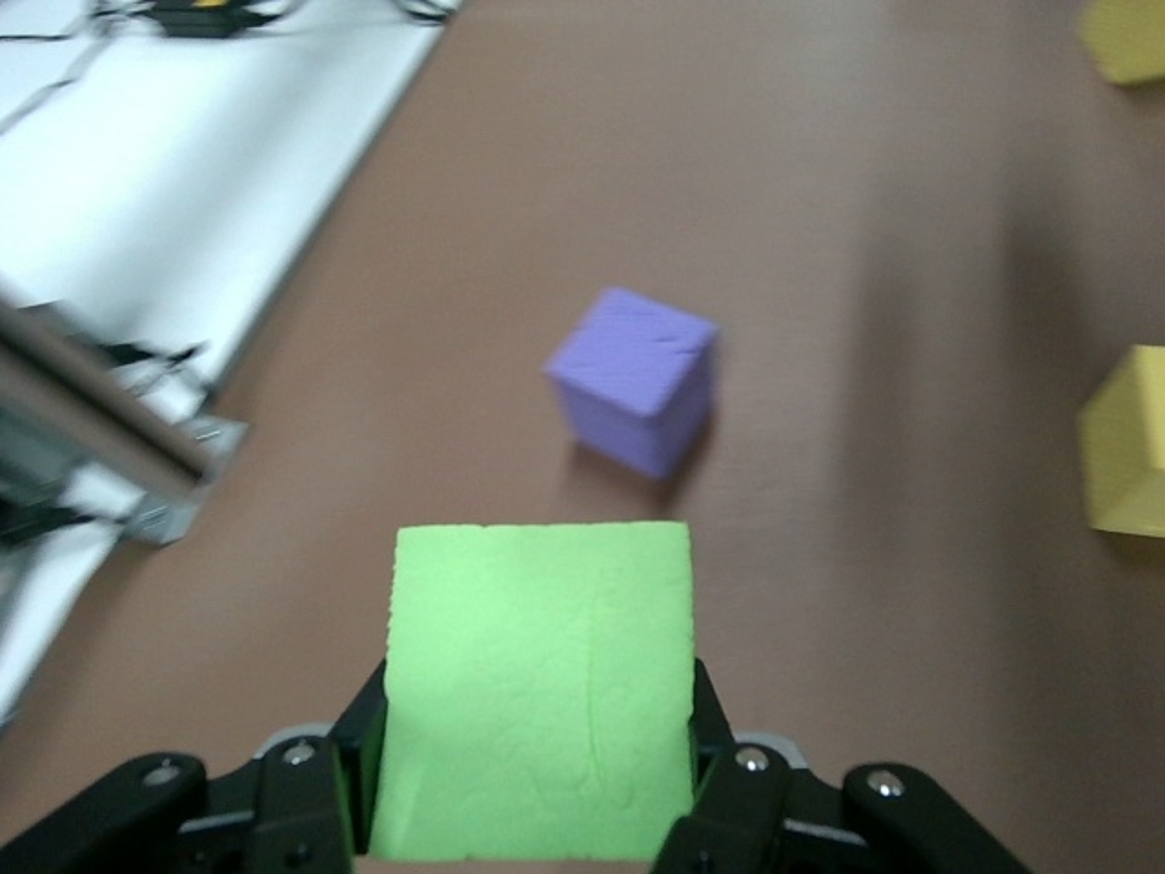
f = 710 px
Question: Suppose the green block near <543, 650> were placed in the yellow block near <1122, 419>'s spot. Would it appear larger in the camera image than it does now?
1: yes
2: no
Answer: 2

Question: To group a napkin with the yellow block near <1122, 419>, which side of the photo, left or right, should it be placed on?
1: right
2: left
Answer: 1

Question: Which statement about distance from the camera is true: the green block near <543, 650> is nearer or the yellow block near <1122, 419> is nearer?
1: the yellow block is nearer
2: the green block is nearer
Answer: 2

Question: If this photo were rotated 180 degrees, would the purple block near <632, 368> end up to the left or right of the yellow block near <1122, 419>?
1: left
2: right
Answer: 2

